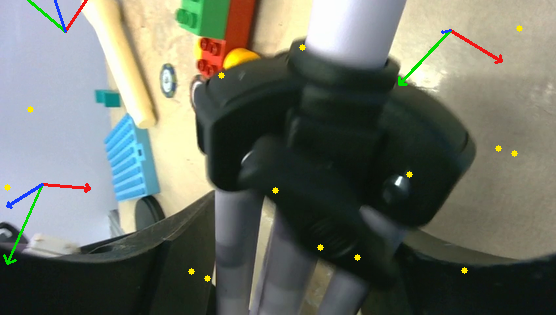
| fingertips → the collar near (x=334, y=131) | 0.096 m |
